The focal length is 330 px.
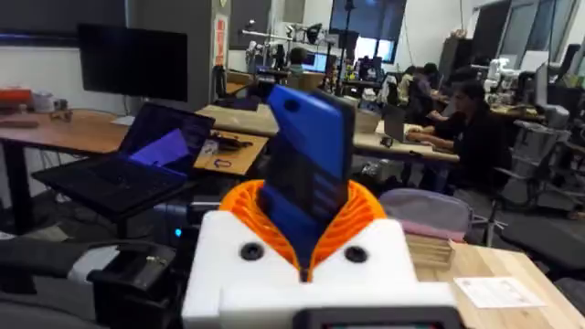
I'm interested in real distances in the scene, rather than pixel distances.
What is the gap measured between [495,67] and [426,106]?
1162mm

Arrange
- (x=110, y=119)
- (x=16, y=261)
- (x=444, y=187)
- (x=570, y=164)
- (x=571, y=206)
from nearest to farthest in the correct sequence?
1. (x=16, y=261)
2. (x=110, y=119)
3. (x=444, y=187)
4. (x=571, y=206)
5. (x=570, y=164)

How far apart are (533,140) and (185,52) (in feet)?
10.099

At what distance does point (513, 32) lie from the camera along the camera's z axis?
5076mm

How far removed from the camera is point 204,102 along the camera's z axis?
9.252 feet

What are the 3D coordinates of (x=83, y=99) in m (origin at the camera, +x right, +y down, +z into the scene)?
(-1.380, -0.392, 2.161)

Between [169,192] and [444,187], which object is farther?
[444,187]

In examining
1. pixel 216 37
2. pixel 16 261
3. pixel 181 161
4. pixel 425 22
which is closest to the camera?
pixel 16 261

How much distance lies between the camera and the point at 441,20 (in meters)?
5.736

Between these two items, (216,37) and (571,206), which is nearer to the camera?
(216,37)

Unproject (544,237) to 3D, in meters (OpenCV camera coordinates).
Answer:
(1.469, 0.462, 1.980)

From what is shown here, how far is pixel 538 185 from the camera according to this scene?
2276 millimetres

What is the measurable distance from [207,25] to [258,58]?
1.646 meters

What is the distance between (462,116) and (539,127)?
1375 millimetres

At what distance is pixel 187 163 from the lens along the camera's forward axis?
0.992m

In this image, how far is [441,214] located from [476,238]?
2.062 meters

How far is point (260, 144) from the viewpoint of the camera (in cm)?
166.7

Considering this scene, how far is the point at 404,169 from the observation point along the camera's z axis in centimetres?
259.0

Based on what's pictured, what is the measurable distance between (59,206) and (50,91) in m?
0.766

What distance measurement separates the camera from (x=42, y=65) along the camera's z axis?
1.865 meters

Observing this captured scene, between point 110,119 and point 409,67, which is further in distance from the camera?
point 409,67

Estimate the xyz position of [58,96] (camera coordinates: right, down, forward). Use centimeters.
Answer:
(-142.2, -37.6, 198.7)

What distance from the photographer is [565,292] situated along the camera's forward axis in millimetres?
2281
